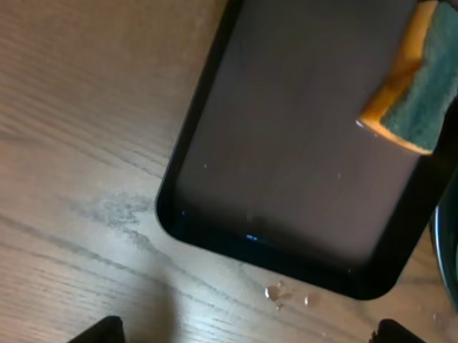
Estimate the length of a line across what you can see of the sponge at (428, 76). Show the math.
True size ≈ 4.7 cm
Endpoints: (395, 60), (456, 91)
Size in pixels = √((456 - 395)² + (91 - 60)²) = 68 px
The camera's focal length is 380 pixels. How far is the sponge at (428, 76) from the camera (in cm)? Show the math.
Distance from the camera = focal length × true size / size in pixels = 380 × 4.7 / 68 = 26.3 cm
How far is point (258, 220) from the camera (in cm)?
30.3
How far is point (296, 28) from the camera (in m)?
0.269
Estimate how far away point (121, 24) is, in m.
0.258
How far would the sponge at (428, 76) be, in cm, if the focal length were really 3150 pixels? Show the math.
Distance from the camera = focal length × true size / size in pixels = 3150 × 4.7 / 68 = 217.7 cm
